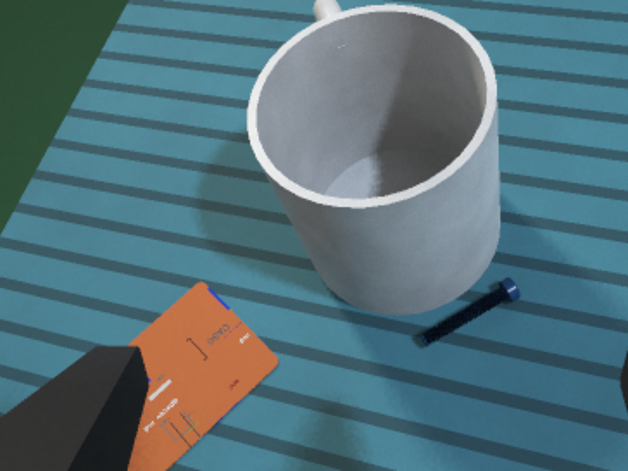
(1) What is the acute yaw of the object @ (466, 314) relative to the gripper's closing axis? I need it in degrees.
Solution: Approximately 29 degrees
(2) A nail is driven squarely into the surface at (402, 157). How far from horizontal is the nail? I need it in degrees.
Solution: Approximately 89 degrees
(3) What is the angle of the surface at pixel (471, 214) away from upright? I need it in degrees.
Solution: Approximately 0 degrees
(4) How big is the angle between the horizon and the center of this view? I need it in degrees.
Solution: Approximately 57 degrees
